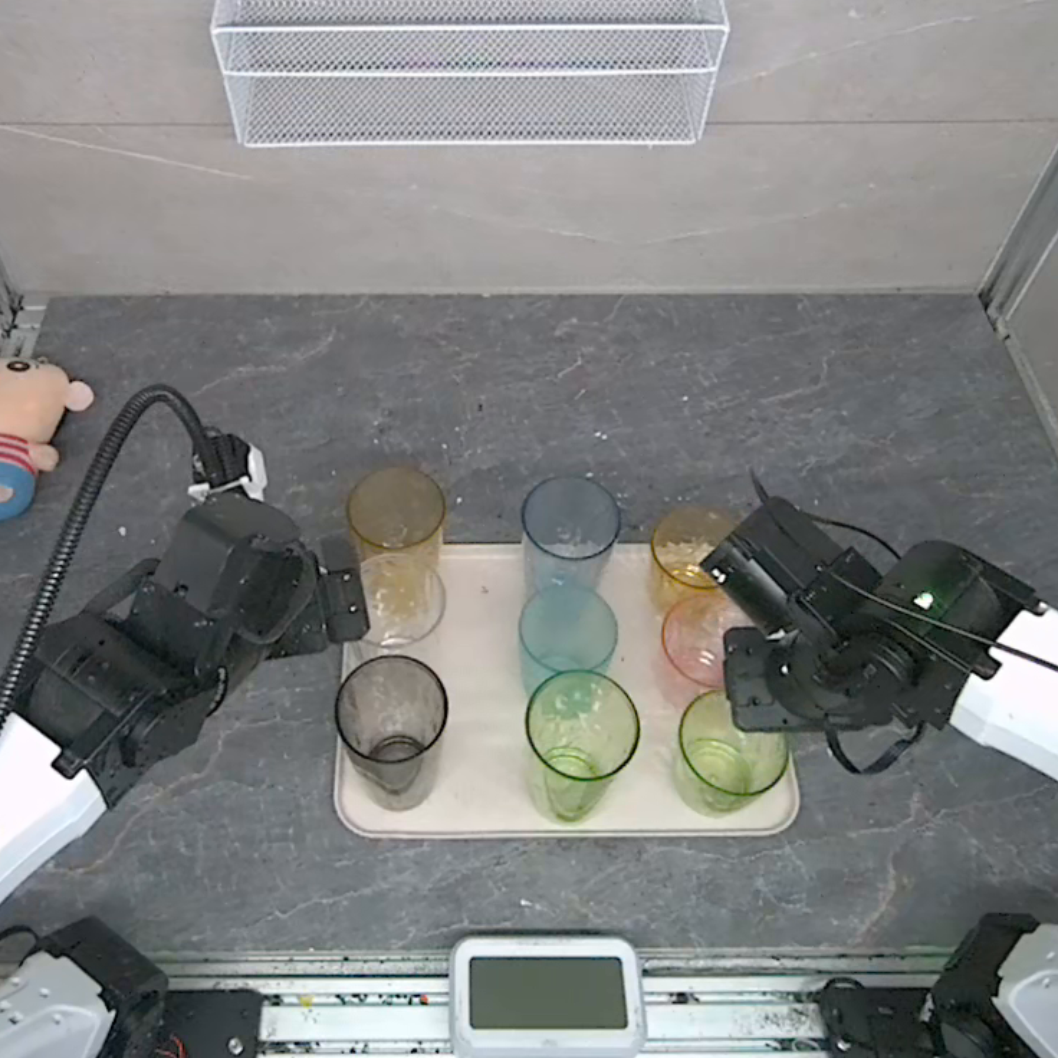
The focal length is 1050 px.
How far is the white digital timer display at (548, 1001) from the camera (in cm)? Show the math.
Edges: (452, 1001), (644, 1001)
Physical span ≈ 13.5 cm
Span in the image = 644 − 452 = 192 px
Depth = focal length × physical span ÷ span in the image = 1050 × 13.5 ÷ 192 = 73.8 cm
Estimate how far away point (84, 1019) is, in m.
0.613
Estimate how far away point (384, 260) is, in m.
1.241
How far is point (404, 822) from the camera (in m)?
0.850
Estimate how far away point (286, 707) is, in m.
0.917
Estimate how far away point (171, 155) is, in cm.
112.3
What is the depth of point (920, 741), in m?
0.585
